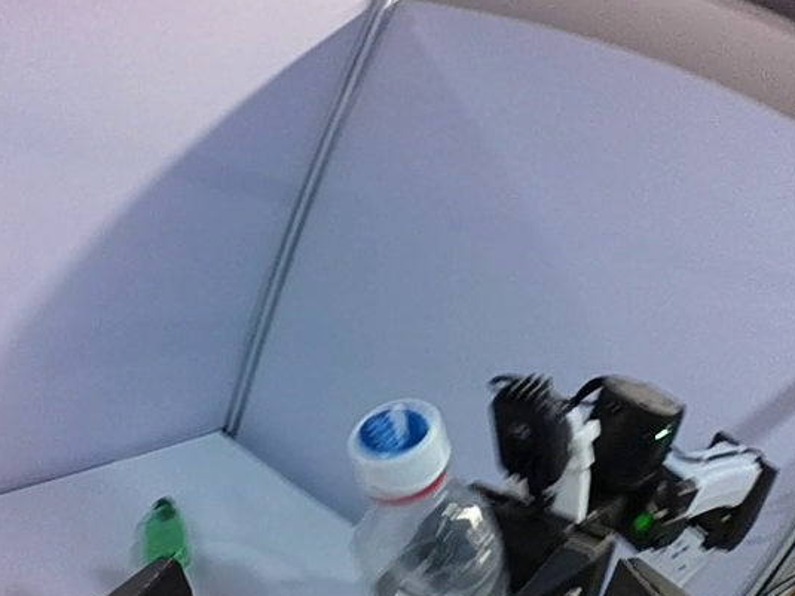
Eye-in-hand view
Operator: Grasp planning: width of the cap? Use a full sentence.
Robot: The width of the cap is 31 millimeters.
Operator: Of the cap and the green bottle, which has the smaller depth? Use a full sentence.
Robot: The nearer to the camera, of the cap and the green bottle, is the cap.
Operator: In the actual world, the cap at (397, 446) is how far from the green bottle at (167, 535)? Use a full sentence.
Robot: The green bottle at (167, 535) lies at a distance from the cap at (397, 446) of about 580 millimeters.
